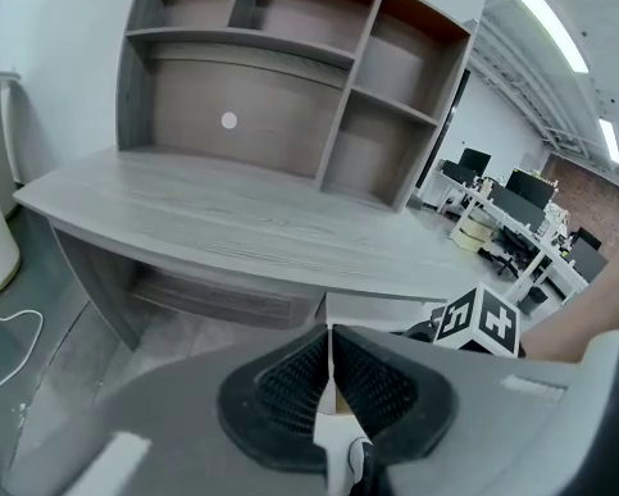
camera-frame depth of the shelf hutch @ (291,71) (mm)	393
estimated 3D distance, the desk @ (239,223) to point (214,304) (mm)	497
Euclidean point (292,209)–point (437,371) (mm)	359
